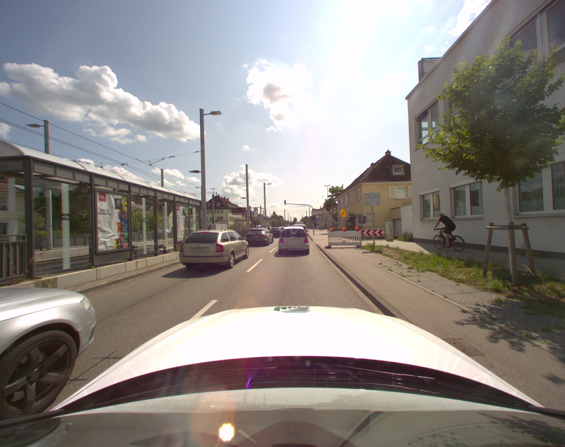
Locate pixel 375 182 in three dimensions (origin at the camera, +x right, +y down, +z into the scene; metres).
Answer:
(10.21, -4.47, 23.78)

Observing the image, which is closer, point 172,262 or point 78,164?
point 78,164

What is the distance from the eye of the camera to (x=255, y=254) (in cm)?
1266

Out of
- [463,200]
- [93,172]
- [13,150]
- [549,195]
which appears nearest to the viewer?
[13,150]

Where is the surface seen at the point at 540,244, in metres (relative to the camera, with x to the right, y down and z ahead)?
(8.80, 0.71, 7.19)

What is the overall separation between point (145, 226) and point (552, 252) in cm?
1405

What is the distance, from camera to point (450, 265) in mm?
6456

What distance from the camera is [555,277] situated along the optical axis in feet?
15.2

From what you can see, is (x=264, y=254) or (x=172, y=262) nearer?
(x=172, y=262)

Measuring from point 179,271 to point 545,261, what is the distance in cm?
1173

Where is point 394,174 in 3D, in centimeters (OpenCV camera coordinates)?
(1273, -549, 2448)

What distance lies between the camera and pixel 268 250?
14.7m

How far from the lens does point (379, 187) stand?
947 inches

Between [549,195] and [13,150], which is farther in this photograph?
[549,195]

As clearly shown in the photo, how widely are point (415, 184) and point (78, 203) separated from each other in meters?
38.7

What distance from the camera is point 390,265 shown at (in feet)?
23.2

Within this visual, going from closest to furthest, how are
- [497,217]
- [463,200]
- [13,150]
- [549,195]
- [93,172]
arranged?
[13,150] → [93,172] → [549,195] → [497,217] → [463,200]

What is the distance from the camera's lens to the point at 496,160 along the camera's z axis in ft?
14.4

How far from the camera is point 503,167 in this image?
15.1ft

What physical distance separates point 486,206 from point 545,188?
212 cm

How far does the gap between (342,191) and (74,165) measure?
3449 cm

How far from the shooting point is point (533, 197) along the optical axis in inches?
307

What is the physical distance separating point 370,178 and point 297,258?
58.1 ft
